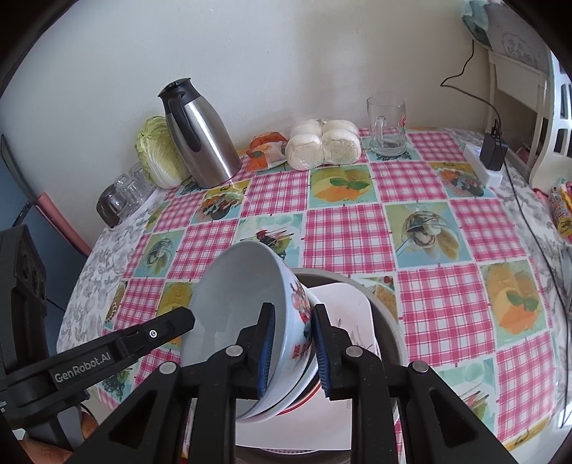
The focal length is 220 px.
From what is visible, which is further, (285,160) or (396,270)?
(285,160)

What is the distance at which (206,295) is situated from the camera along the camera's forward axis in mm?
157

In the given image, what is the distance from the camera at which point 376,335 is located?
0.191m

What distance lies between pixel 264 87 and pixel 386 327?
1.973 ft

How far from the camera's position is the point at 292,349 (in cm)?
9.3

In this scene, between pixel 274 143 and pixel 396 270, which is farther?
pixel 274 143

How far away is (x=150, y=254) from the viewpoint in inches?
16.13

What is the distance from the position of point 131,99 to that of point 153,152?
0.309 meters

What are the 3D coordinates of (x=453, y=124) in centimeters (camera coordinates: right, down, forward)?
(48.6, -37.9, 43.5)

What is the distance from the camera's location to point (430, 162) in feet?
1.166

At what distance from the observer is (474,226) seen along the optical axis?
0.821ft

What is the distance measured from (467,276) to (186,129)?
51.5 centimetres

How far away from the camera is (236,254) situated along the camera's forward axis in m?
0.151

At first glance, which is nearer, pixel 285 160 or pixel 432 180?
pixel 432 180

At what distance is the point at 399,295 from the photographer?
0.771 feet

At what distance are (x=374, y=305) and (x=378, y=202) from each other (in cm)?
18.9

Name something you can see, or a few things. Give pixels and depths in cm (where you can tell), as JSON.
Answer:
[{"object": "steel thermos jug", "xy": [200, 143], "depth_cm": 37.1}, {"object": "snack packet", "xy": [267, 154], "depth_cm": 43.9}, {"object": "cabbage", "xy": [157, 154], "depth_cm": 44.1}, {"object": "glass mug", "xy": [388, 121]}, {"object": "metal basin", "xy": [389, 321], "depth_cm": 19.2}, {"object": "white square plate", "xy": [343, 303], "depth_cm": 21.6}]

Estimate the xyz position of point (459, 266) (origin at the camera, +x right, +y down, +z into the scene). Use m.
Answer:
(0.225, 0.019, 0.227)
